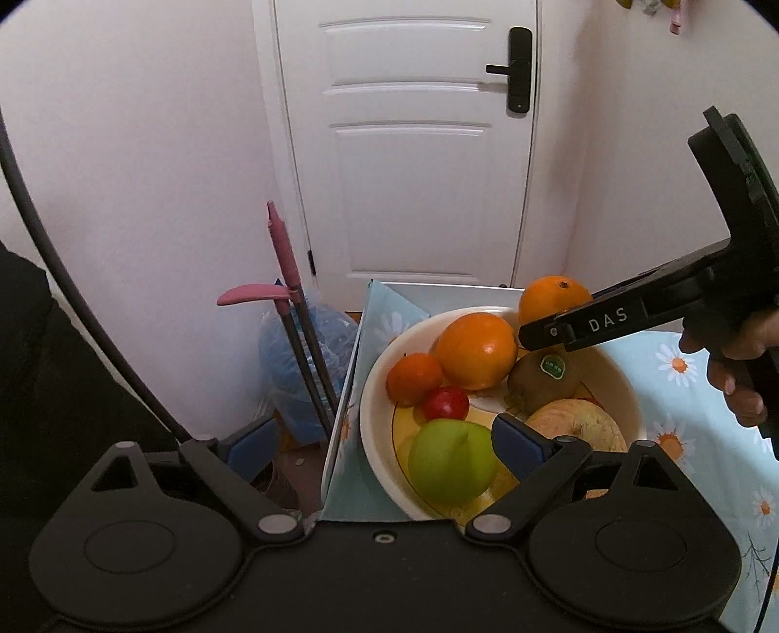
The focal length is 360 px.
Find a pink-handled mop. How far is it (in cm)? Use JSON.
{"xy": [285, 273], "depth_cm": 43.9}
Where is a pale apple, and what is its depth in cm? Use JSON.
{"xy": [577, 424], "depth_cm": 17.3}
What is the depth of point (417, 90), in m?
0.887
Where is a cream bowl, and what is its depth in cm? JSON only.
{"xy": [375, 385], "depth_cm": 24.6}
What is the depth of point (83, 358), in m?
0.319
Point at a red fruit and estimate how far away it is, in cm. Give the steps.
Pixel: (446, 402)
Edge pixels: (421, 404), (469, 402)
Apparent span = √((469 − 421)² + (404 − 402)²) = 48 px
True span ≈ 3.3 cm
Distance from the camera = focal length × true span ÷ apparent span = 360 × 3.3 ÷ 48 = 24.8 cm
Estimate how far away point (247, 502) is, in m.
0.066
